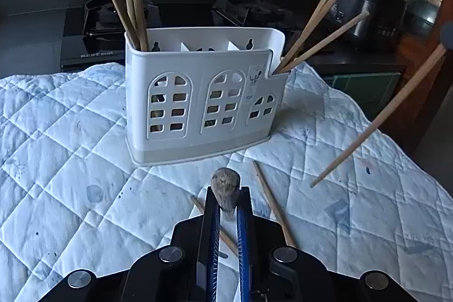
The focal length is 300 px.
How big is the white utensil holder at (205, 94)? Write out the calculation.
Actual size ≈ 15.5 cm
Edges: (205, 27), (207, 157)
Size in the image = sqrt((207 - 205)^2 + (157 - 27)^2) = 130 px
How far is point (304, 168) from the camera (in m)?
0.380
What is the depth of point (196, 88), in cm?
29.7
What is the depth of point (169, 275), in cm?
7.3
